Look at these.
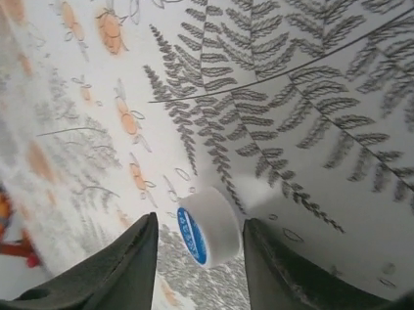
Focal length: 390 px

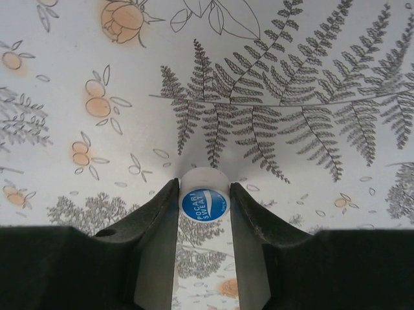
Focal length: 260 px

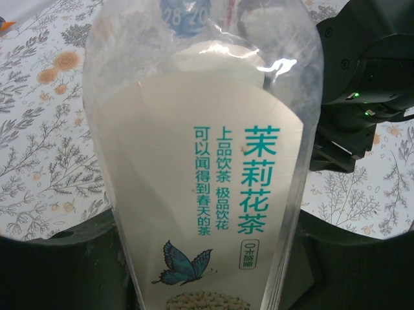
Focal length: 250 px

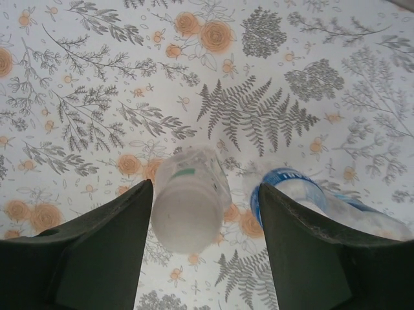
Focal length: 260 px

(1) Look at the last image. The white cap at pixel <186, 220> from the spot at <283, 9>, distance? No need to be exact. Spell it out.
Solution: Thirty centimetres
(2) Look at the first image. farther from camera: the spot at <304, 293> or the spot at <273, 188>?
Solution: The spot at <273, 188>
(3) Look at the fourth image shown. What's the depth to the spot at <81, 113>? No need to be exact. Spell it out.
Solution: Thirty-four centimetres
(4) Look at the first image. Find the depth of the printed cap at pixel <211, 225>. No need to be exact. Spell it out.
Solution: Fifteen centimetres
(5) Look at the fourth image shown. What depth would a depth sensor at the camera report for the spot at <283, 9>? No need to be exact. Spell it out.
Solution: Thirty-two centimetres
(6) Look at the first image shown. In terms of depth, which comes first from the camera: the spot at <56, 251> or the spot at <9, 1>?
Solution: The spot at <9, 1>
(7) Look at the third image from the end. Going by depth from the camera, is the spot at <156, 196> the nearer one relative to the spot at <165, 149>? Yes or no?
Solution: Yes
